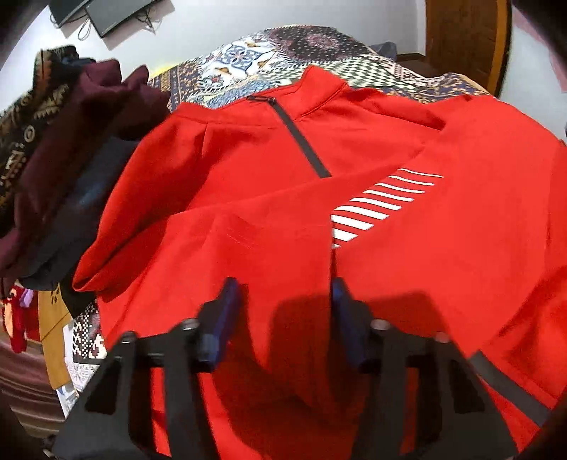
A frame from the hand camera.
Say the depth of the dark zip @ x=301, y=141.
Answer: The estimated depth of the dark zip @ x=301, y=141 from the camera is 20.9 cm.
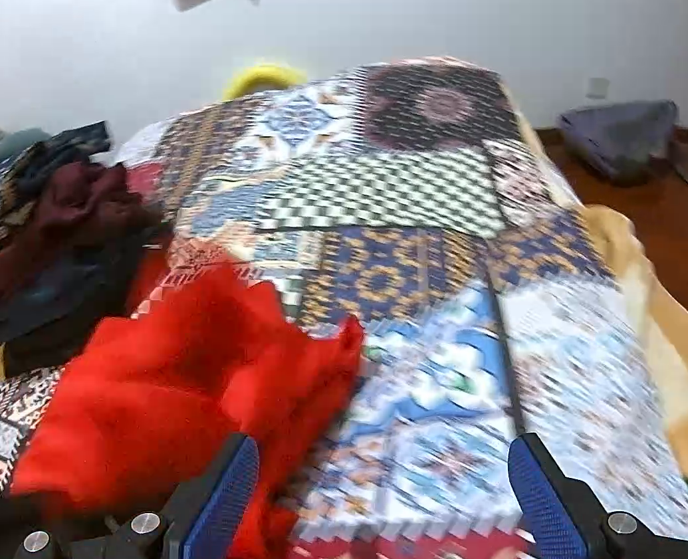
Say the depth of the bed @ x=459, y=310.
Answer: The estimated depth of the bed @ x=459, y=310 from the camera is 28.7 cm.
